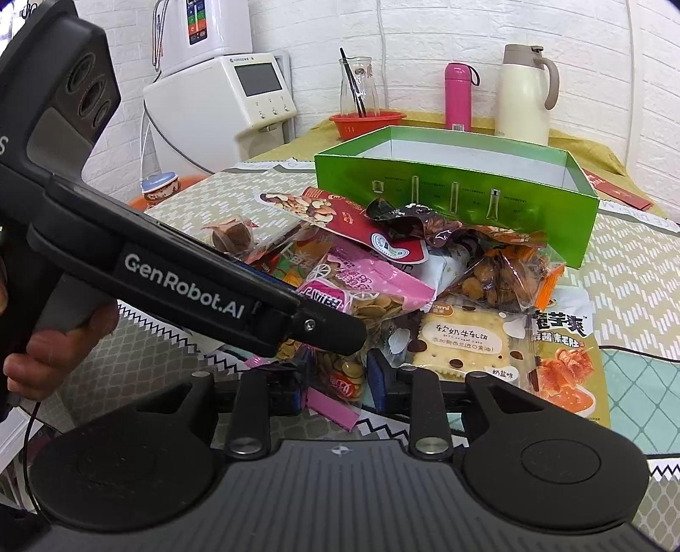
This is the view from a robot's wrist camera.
| pixel [516, 322] depth estimate (meters) | 0.18 |
| camera-to-pixel [521, 48] distance (meters) | 0.46 |
| pixel [245, 18] distance to camera (meters) | 0.65 |
